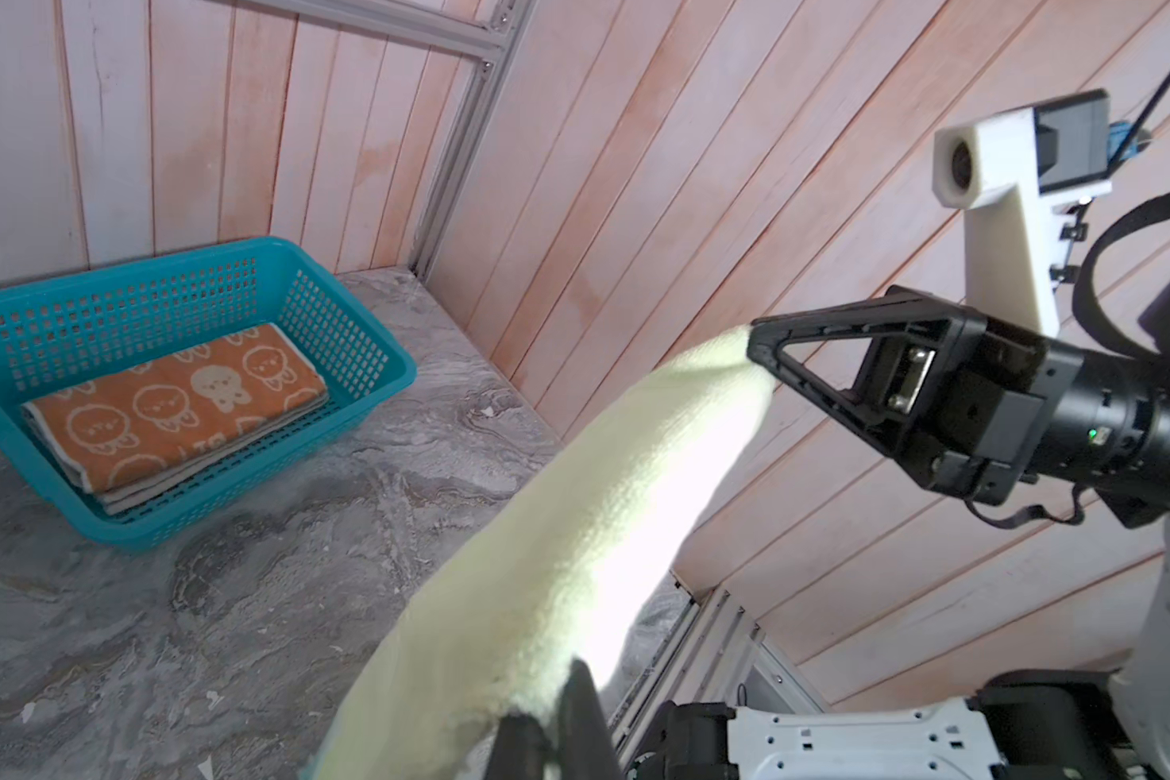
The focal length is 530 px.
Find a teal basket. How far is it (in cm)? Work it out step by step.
Location: (23, 342)
Edges: (4, 450), (316, 264)
Apparent size = √((316 − 4)² + (450 − 264)²) = 363 px
True size ≈ 35.6 cm
Distance from the camera = focal length × true size / apparent size = 530 × 35.6 / 363 = 52.0 cm
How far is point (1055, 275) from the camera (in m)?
0.210
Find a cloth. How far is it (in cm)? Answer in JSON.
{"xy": [145, 425], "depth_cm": 54.2}
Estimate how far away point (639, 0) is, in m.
0.669
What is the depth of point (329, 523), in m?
0.590
